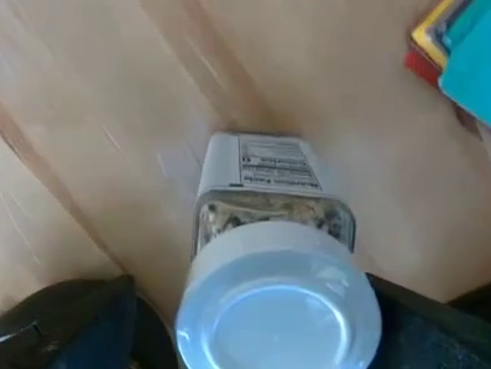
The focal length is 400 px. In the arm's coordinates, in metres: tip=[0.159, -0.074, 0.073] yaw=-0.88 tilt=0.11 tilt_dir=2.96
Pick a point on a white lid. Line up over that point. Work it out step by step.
White lid: at (278, 322)
Going straight down, the gripper lands at: (239, 291)
Offset right in the picture ~ 0.008 m
Offset up in the picture ~ 0.011 m, after correcting for the viewing angle (in raw pixels, the point is below the landing spot)
Picture right, in the arm's axes = (cos(yaw), sin(yaw)) = (cos(-0.88), sin(-0.88)) = (0.637, -0.771)
Picture up, in the arm's axes = (-sin(yaw), cos(yaw)) = (0.771, 0.637)
Move = offset right * picture right + offset up * picture up = 0.008 * (0.637, -0.771) + 0.011 * (0.771, 0.637) = (0.014, 0.001) m
New position = tip + move = (0.159, -0.074) + (0.014, 0.001) = (0.173, -0.073) m
Length of the move = sqrt(0.014**2 + 0.001**2) = 0.014 m
Lined up to begin with (within 0.02 m)? 0.014 < 0.02, so yes
